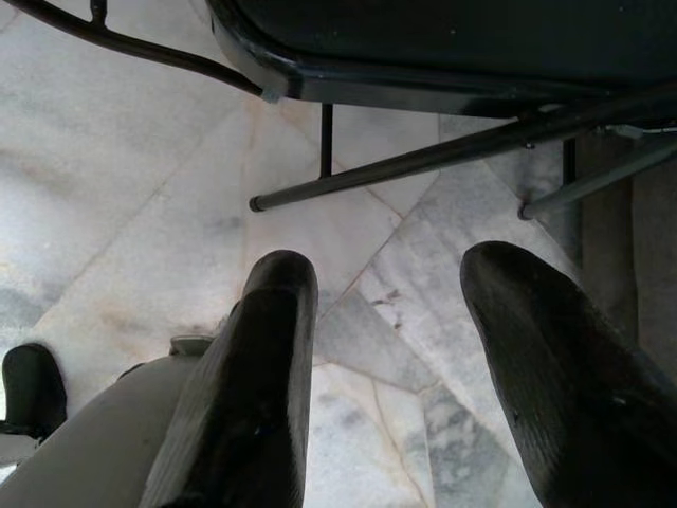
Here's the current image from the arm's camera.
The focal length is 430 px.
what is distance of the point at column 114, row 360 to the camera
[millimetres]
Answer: 626 millimeters
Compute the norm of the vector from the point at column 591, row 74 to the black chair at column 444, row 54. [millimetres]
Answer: 101 millimeters
